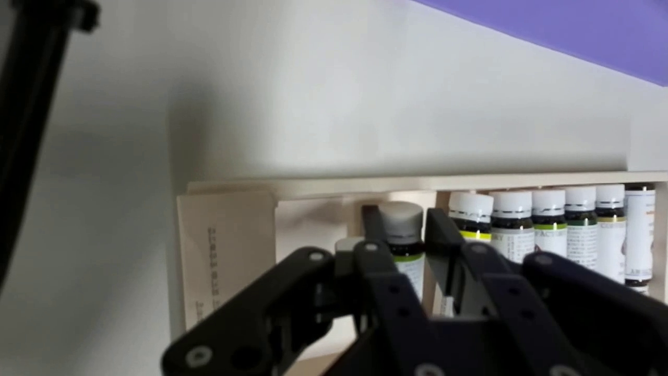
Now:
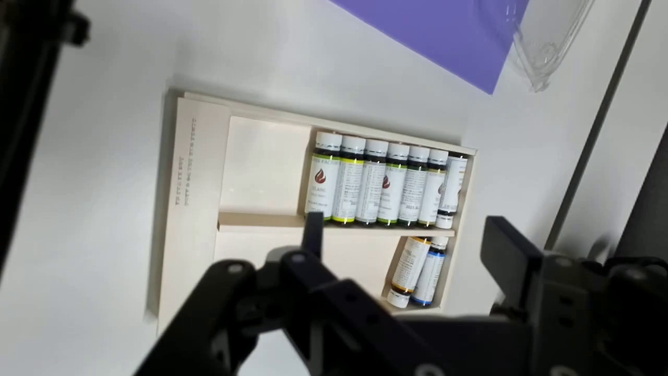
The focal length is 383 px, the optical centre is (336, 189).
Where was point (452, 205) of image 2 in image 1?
[644, 269]
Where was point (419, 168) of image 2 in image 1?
[586, 221]
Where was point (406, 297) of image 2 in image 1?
out of view
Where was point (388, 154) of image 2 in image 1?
[534, 211]
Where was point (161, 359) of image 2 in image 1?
on the gripper
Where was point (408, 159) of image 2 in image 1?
[566, 211]
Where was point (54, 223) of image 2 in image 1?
out of view
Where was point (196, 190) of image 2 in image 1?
hidden
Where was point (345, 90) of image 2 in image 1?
[449, 126]
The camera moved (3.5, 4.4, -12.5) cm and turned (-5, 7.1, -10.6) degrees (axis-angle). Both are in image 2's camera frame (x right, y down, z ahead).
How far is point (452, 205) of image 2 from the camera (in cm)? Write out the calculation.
In image 1: (644, 269)
Lens distortion: small
Corrected for the turn = (644, 269) rotated by (5, -7.1, 10.6) degrees = (554, 275)
Shift in x = 554 - 452 = 102 px
Pixels from centre = 554 - 336 = 218 px
Depth = (focal length * move right - pixels from centre * move ahead) / shift = (383 * 3.5 - 218 * (-12.5)) / 102 = (1340.5 - (-2725)) / 102 = 4065.5 / 102 = 39.9 cm
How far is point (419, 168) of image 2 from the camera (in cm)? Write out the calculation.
In image 1: (586, 221)
Lens distortion: small
Corrected for the turn = (586, 221) rotated by (5, -7.1, 10.6) degrees = (515, 224)
Shift in x = 515 - 419 = 96 px
Pixels from centre = 515 - 336 = 179 px
Depth = (focal length * move right - pixels from centre * move ahead) / shift = (383 * 3.5 - 179 * (-12.5)) / 96 = (1340.5 - (-2237.5)) / 96 = 3578 / 96 = 37.3 cm
